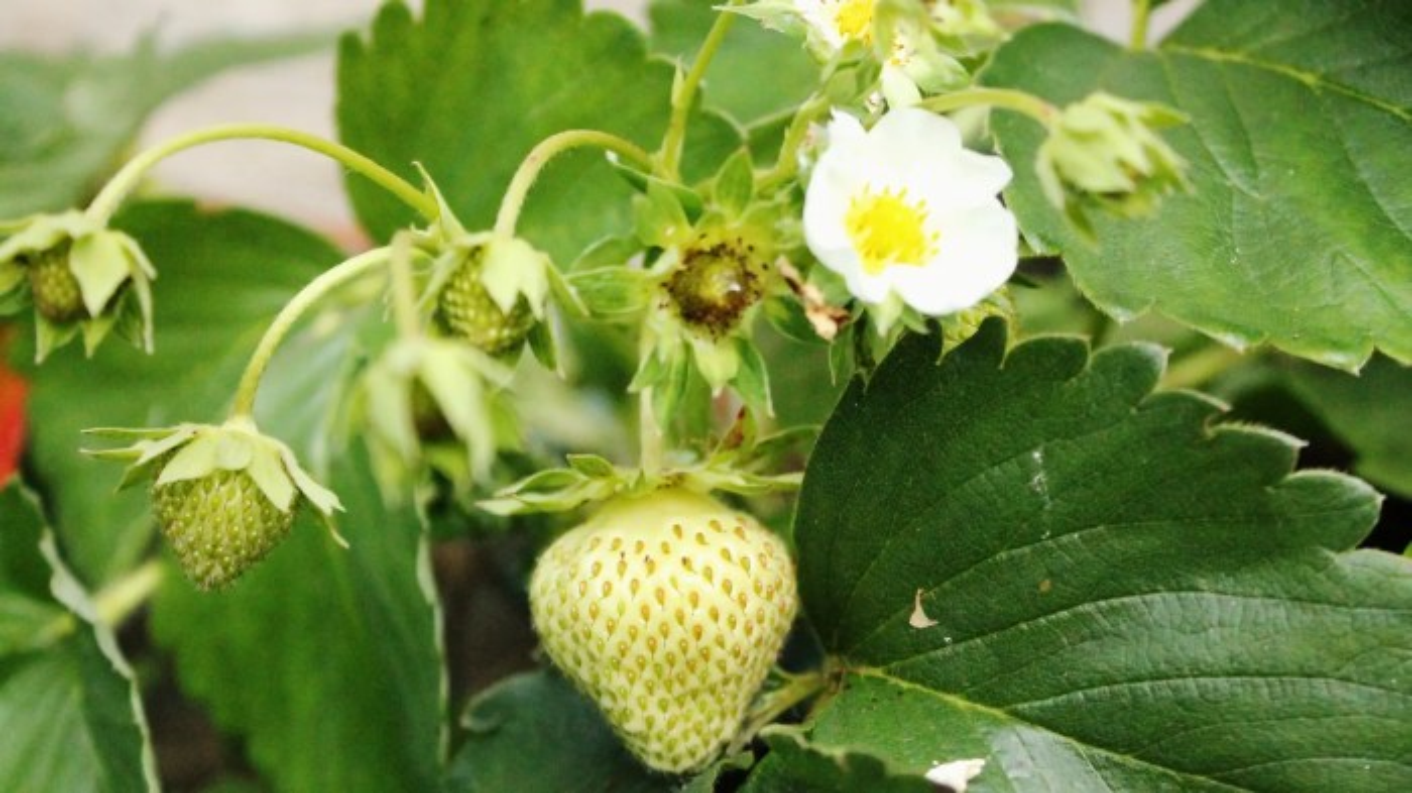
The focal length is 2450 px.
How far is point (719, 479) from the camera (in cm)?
27.1
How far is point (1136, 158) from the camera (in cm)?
23.2
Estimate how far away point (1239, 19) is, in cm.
31.6
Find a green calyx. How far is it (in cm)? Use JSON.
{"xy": [218, 493], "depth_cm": 25.5}
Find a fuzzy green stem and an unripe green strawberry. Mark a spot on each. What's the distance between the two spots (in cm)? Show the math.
Fuzzy green stem: at (257, 132), depth ≈ 26.5 cm
Unripe green strawberry: at (666, 618), depth ≈ 25.8 cm
Gap in the image plane ≈ 6.8 cm
Depth gap = 26.5 − 25.8 = 0.7 cm
Straight-line distance = √(gap in the image plane² + depth gap²) = √(6.8² + 0.7²) = 6.8 cm
